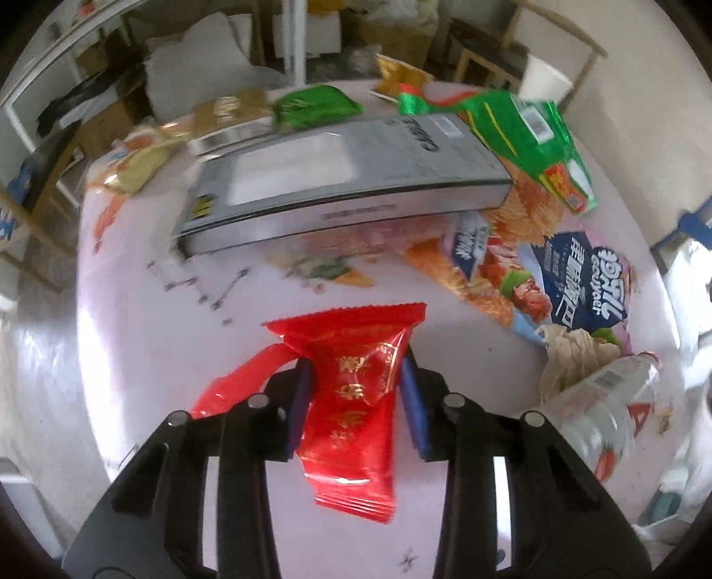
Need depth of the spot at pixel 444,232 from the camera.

0.161 m

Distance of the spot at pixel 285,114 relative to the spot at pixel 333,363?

0.202 m

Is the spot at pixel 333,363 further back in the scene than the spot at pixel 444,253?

No

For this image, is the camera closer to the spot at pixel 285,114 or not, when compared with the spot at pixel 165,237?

No

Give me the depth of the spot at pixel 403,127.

0.152 m

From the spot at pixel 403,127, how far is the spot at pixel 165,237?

0.176 m

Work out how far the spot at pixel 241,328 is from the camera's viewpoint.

0.139 m

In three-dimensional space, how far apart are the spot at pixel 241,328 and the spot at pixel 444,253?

0.125 m

